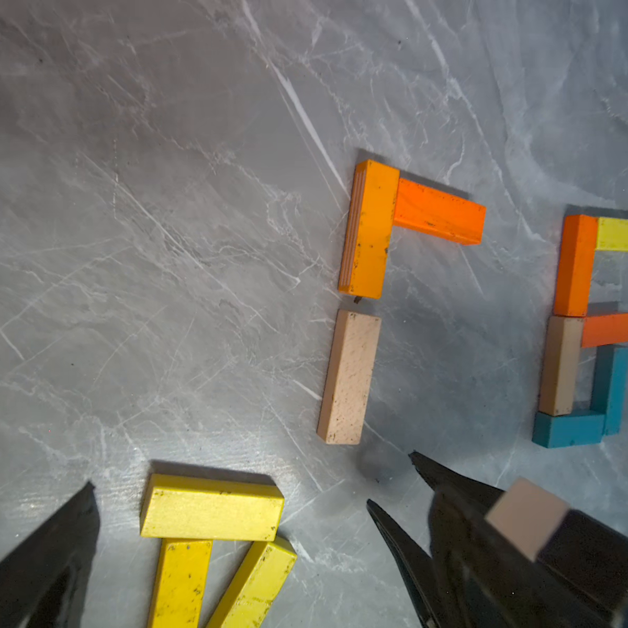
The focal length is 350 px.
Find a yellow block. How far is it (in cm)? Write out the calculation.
Location: (189, 506)
Endpoints: (143, 504), (280, 514)
Size in the image = √((280 − 143)² + (514 − 504)²) = 137 px
True size ≈ 9.0 cm
Distance from the camera = focal length × true size ÷ size in the image = 350 × 9.0 ÷ 137 = 23.0 cm
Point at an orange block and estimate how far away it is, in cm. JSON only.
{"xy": [579, 236], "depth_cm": 32.7}
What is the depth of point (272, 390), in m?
0.243
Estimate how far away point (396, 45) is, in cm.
25.4
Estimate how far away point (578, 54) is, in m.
0.325
